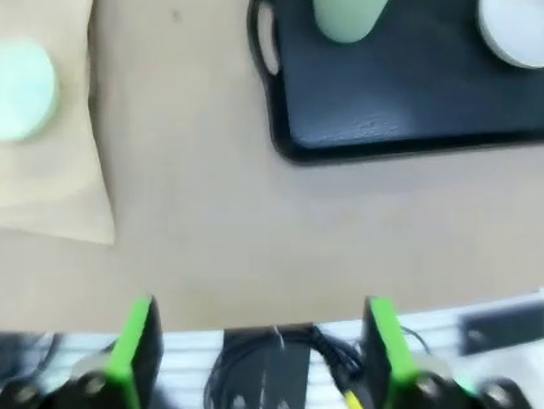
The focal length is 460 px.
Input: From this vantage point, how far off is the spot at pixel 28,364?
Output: 62.9cm.
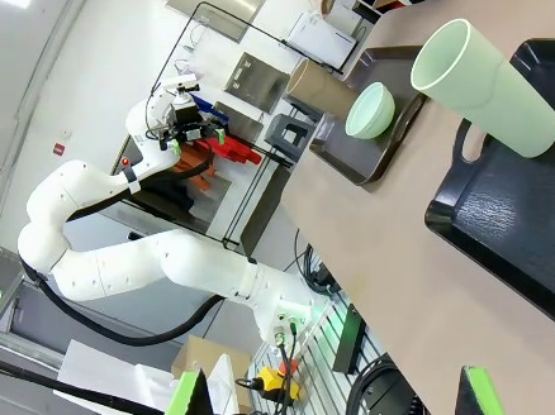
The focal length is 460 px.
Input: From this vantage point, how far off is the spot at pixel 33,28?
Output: 326.0cm.
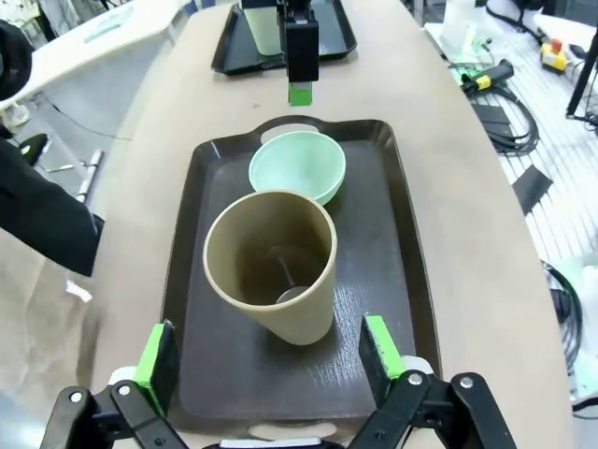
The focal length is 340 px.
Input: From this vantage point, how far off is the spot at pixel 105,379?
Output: 34.8cm.
